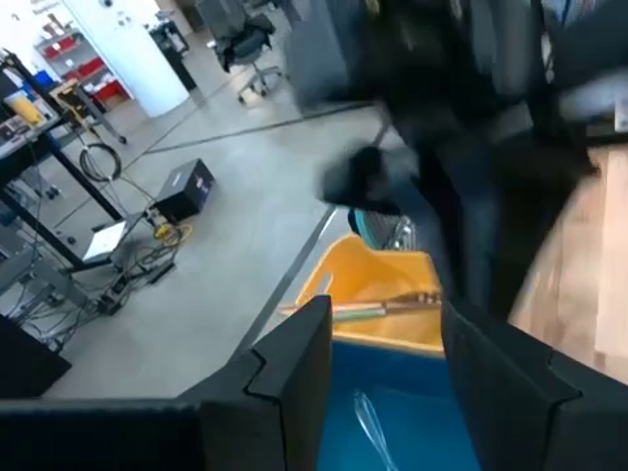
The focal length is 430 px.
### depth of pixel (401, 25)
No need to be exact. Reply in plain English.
The depth of pixel (401, 25) is 5 inches.

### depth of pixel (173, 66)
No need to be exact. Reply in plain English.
The depth of pixel (173, 66) is 220 inches.

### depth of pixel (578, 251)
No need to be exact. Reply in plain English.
The depth of pixel (578, 251) is 17 inches.

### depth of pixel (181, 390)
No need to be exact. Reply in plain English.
The depth of pixel (181, 390) is 76 inches.

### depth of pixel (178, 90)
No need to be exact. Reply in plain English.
The depth of pixel (178, 90) is 223 inches.

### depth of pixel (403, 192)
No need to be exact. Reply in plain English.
The depth of pixel (403, 192) is 7 inches.

